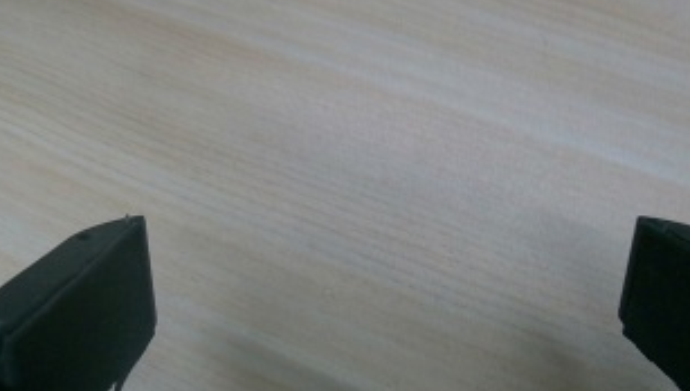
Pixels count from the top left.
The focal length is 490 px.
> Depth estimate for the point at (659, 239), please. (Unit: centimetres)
8 cm.
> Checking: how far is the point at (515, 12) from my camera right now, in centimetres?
15 cm.
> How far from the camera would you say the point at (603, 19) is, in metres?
0.14 m.
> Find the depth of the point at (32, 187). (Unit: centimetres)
13 cm.
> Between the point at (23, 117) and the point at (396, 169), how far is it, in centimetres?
11 cm.
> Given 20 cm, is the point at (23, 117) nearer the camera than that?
Yes.
